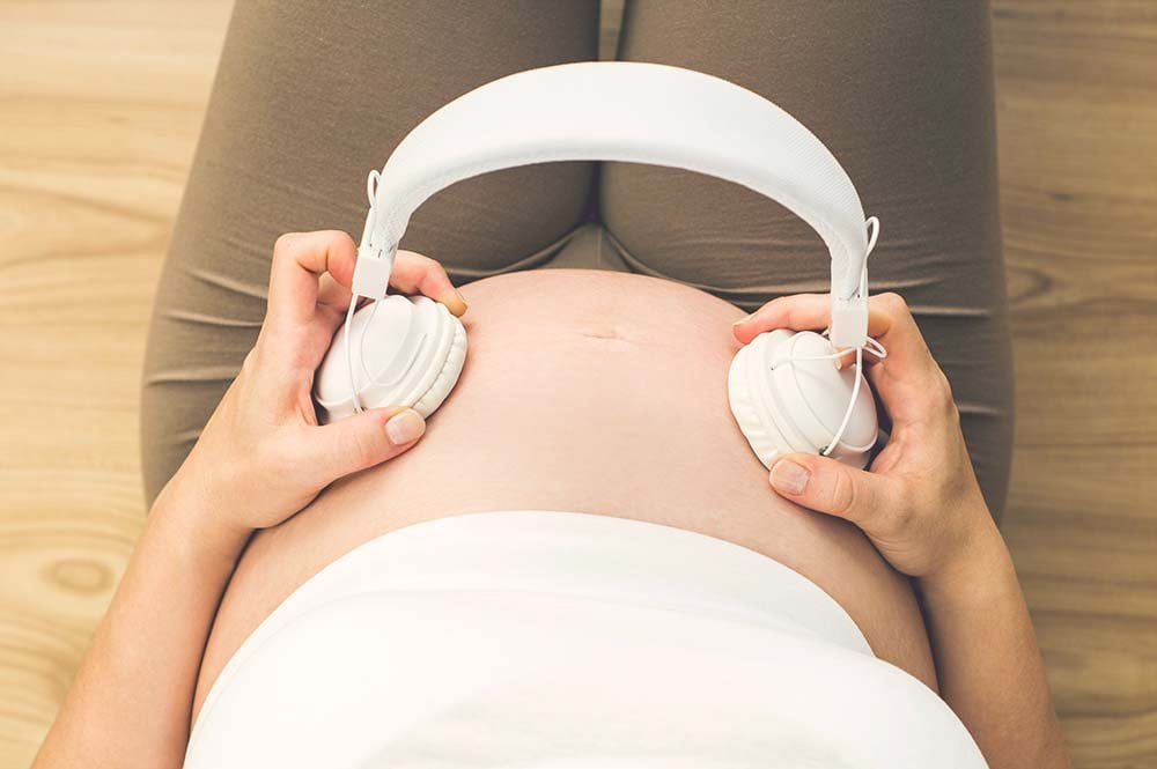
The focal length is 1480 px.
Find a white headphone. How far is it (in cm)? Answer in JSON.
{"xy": [651, 135], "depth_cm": 49.9}
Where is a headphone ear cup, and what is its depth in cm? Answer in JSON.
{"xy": [393, 359], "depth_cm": 60.9}
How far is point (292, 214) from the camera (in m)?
0.756
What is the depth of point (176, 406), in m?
0.777
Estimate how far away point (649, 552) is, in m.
0.571
